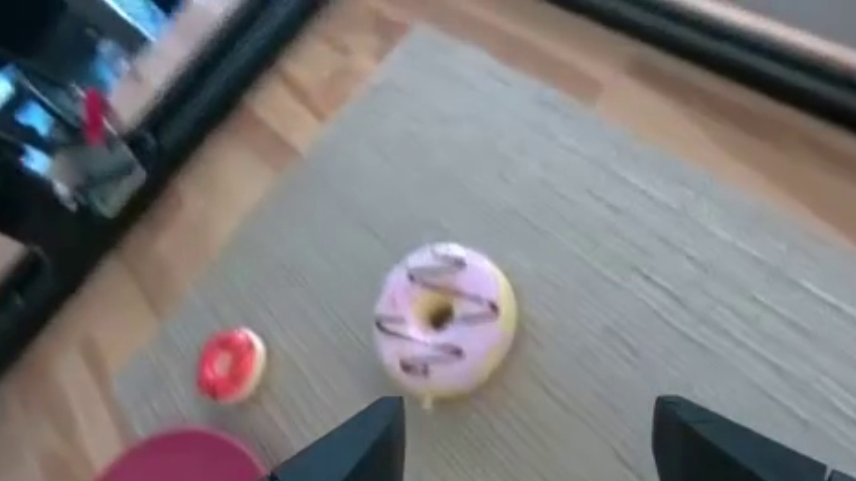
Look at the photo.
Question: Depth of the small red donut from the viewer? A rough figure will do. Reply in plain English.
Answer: 378 mm.

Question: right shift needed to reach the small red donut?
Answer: no

